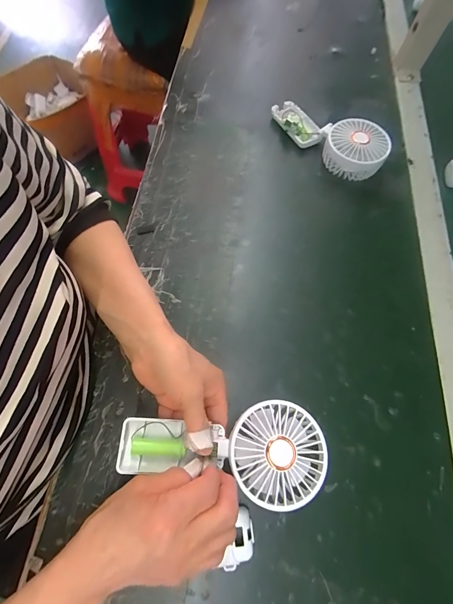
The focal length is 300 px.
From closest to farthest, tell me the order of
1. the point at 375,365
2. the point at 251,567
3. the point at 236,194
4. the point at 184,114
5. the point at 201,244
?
the point at 251,567 → the point at 375,365 → the point at 201,244 → the point at 236,194 → the point at 184,114

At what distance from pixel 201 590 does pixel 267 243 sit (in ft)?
1.177

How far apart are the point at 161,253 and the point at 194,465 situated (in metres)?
0.245

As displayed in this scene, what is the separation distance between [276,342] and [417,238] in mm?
252

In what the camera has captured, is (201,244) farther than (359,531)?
Yes

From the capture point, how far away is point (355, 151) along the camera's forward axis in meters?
0.419

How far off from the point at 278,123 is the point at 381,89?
231 millimetres

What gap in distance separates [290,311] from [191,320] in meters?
0.119

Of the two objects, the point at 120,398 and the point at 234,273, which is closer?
the point at 120,398

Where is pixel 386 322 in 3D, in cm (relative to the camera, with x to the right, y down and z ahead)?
(19.4, 2.5, 36.0)

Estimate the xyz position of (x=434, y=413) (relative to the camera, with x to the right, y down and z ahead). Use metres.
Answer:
(0.224, 0.121, 0.318)

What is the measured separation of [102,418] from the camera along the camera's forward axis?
0.997 ft

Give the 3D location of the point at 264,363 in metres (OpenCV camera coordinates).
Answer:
(0.043, 0.069, 0.332)

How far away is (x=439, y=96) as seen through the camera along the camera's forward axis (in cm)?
81.0

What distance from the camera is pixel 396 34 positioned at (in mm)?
730

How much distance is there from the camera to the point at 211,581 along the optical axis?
0.855 ft

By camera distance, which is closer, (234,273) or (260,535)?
(260,535)

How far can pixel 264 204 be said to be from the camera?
0.413 metres

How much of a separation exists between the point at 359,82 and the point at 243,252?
44.6 centimetres

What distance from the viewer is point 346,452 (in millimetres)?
304

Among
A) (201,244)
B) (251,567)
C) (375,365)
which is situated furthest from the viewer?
(201,244)

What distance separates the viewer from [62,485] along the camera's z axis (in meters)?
0.281

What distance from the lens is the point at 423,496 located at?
290 mm
